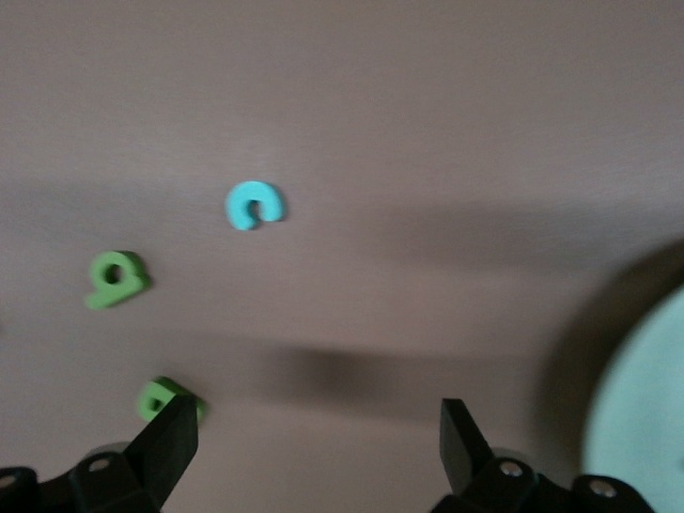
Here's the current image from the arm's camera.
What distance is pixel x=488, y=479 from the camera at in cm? Approx. 10.0 centimeters.
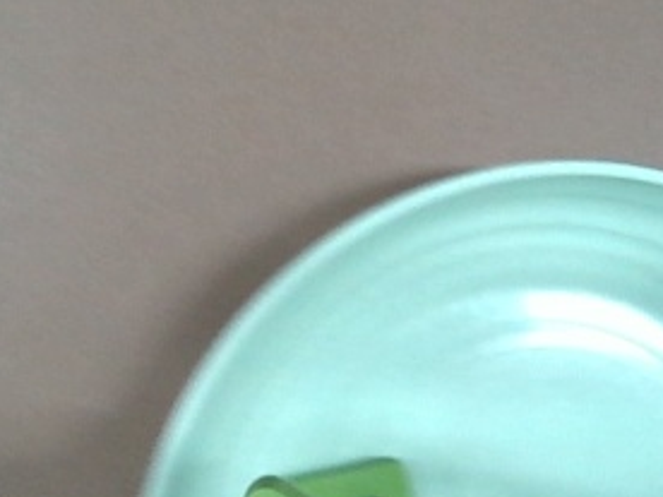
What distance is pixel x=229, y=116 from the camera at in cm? Approx. 23.2 centimeters.
